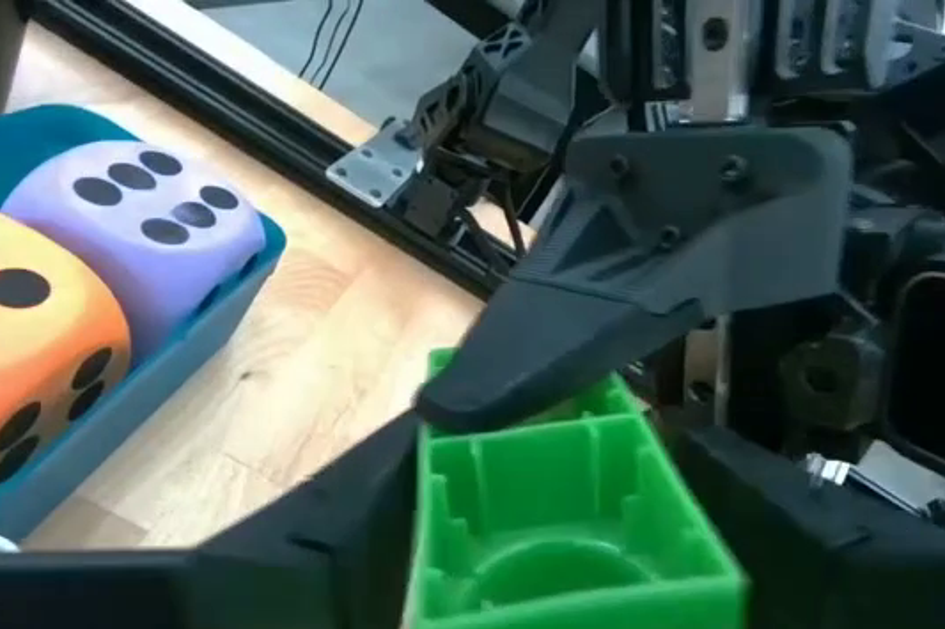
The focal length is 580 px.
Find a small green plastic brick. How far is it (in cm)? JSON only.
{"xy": [570, 550], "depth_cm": 7.2}
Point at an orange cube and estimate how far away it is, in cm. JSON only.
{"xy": [22, 333], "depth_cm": 16.6}
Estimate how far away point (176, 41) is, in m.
0.47
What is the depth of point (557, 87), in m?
0.40
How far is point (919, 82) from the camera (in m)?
0.16
